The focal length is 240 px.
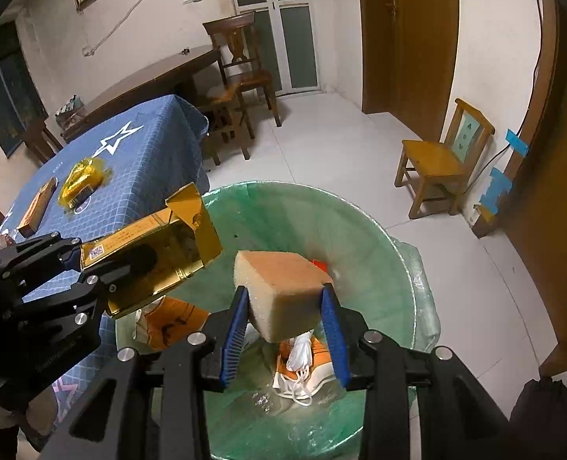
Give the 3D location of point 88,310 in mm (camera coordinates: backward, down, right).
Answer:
(-79, 36, -90)

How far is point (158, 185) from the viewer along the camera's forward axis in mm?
315

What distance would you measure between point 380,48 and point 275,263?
1.878 meters

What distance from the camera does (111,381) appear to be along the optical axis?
0.154ft

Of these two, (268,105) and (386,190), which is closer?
(386,190)

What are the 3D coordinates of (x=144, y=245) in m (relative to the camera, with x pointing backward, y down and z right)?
(-0.121, 0.008, -0.079)

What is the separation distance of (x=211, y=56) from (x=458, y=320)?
167.2 centimetres

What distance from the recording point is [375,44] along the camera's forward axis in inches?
48.54

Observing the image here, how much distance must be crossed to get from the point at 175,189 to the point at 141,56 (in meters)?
2.048

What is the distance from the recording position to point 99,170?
27.6 cm

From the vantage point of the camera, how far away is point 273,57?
179.9 centimetres

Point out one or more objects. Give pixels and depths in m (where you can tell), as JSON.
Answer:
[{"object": "brown bar", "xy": [38, 207]}, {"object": "carton", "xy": [154, 254], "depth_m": 0.125}, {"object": "dark chair", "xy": [240, 78], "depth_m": 1.563}, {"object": "tan sponge block", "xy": [283, 290], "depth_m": 0.099}, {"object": "bin", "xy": [381, 258], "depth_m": 0.172}]

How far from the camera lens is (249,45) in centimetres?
153.7

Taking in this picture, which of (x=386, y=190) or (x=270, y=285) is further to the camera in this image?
(x=386, y=190)

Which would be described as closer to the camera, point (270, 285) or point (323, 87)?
point (270, 285)

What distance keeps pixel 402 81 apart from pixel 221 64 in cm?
139.1

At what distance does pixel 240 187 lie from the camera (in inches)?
8.76

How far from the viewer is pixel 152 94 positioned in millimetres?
795
